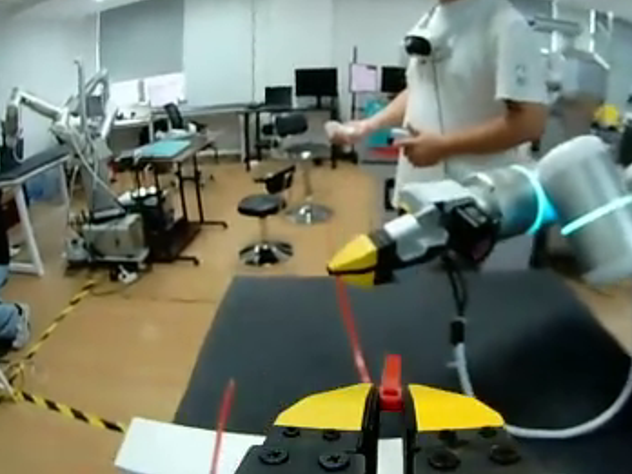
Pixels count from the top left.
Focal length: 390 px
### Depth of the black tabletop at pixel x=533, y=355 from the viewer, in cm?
In this image, the depth of the black tabletop at pixel x=533, y=355 is roughly 50.5 cm.

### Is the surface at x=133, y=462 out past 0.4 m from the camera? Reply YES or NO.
NO

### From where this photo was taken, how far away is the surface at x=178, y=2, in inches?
The z-distance from the camera to the surface at x=178, y=2 is 171.7 in.

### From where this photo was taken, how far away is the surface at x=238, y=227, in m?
From where the picture was taken, the surface at x=238, y=227 is about 3.008 m away.

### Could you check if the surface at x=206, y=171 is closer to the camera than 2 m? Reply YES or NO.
NO

